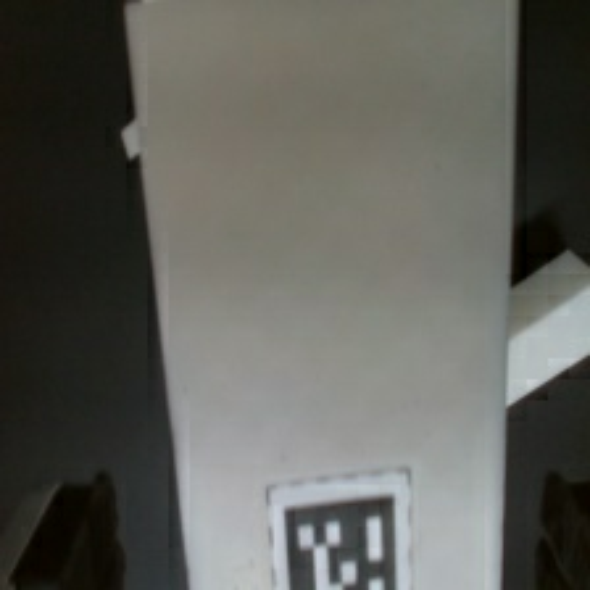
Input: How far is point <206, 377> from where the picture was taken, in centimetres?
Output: 7.1 centimetres
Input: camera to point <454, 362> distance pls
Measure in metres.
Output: 0.069 metres
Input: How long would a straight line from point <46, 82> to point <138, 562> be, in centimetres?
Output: 17.9 centimetres
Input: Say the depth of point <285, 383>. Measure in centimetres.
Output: 7.1 centimetres
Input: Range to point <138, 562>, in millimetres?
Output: 283 millimetres
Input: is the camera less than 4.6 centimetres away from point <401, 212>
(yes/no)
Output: No
